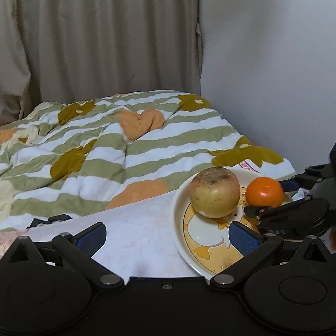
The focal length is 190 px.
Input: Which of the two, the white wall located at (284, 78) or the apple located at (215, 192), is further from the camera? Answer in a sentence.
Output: For the white wall located at (284, 78) versus the apple located at (215, 192), the deeper object is the white wall.
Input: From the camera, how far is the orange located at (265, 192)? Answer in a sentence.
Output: In this image, the depth of the orange located at (265, 192) is roughly 0.238 metres.
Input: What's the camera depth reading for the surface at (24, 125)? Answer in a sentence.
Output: Judging by eye, the surface at (24, 125) is 0.834 metres from the camera.
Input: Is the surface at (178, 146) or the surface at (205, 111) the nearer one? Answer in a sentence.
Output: Weighing the surface at (178, 146) against the surface at (205, 111) for camera distance, the nearer is the surface at (178, 146).
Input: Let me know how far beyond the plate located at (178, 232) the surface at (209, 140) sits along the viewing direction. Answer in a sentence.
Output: The depth of the surface at (209, 140) exceeds that of the plate located at (178, 232) by 0.510 metres.
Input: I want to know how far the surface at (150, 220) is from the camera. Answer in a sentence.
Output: The range from the camera to the surface at (150, 220) is 0.273 metres.
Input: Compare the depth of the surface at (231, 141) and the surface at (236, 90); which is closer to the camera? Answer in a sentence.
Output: Of the surface at (236, 90) and the surface at (231, 141), the one nearer the lens is the surface at (231, 141).
